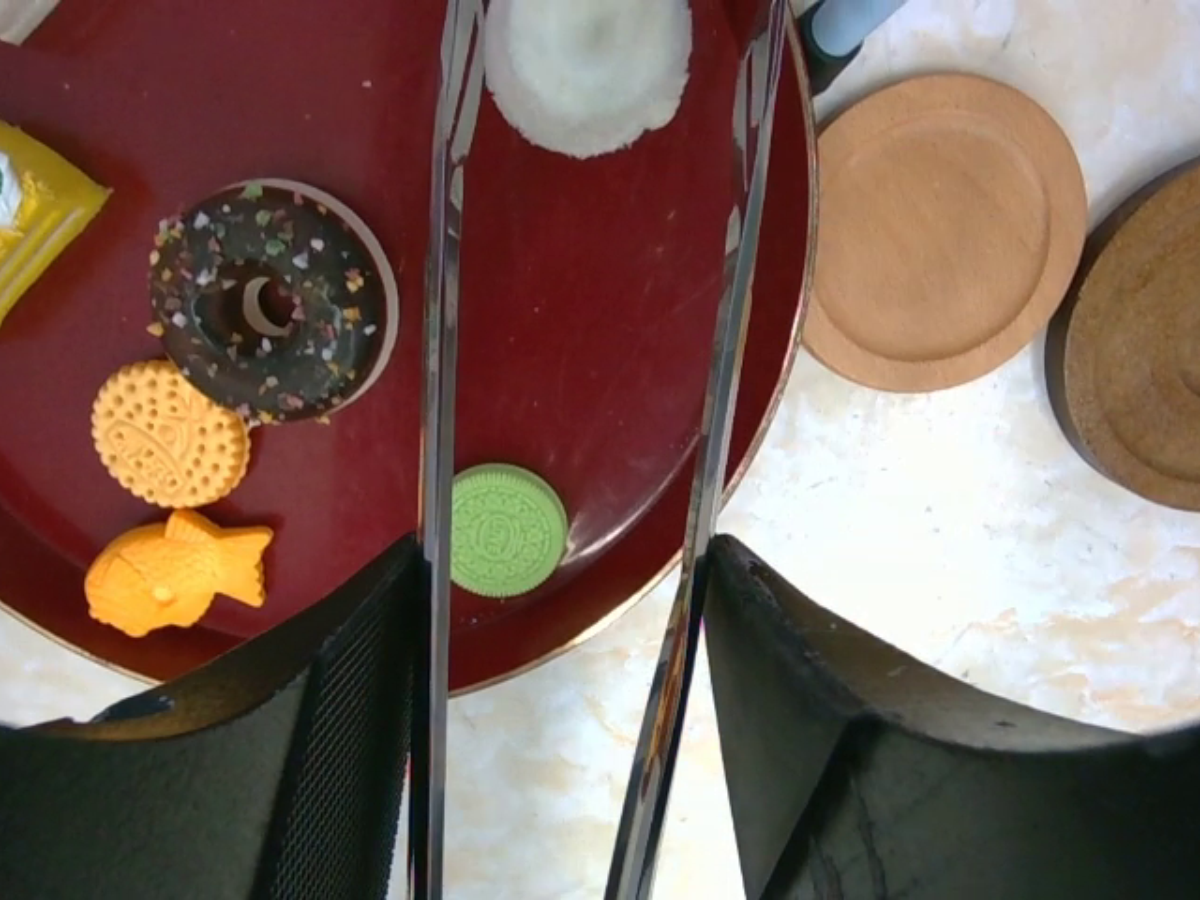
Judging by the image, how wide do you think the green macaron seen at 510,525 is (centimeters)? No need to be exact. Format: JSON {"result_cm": 4}
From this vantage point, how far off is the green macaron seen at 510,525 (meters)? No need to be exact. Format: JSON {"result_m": 0.26}
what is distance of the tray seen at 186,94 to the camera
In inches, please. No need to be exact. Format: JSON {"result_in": 9}
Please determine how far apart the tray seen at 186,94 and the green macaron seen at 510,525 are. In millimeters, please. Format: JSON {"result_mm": 160}
